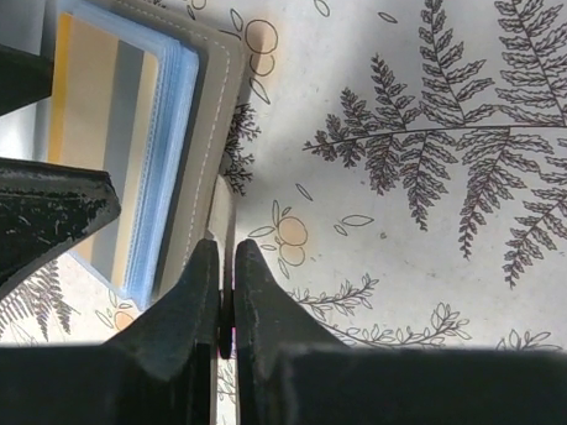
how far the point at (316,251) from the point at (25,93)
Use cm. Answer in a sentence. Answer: Going straight from the point at (316,251) to the point at (25,93) covers 11.7 cm.
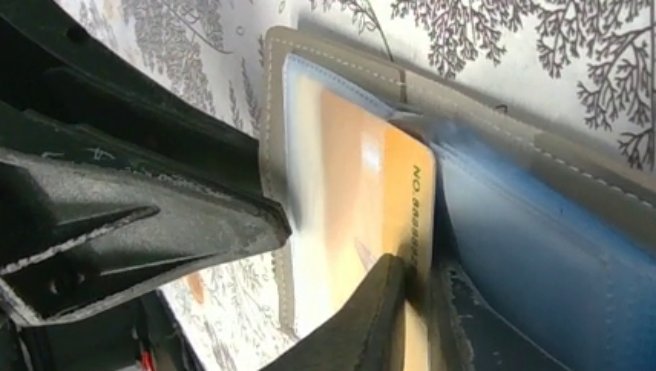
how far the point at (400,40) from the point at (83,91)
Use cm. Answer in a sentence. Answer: Going straight from the point at (400,40) to the point at (83,91) covers 10.4 cm.
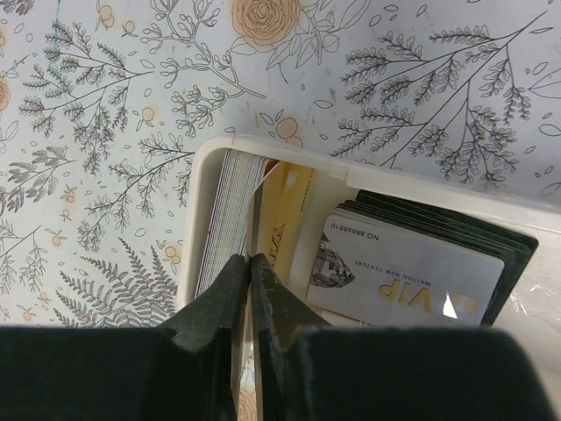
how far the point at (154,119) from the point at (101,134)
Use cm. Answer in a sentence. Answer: Going straight from the point at (154,119) to the point at (101,134) covers 4.6 cm.
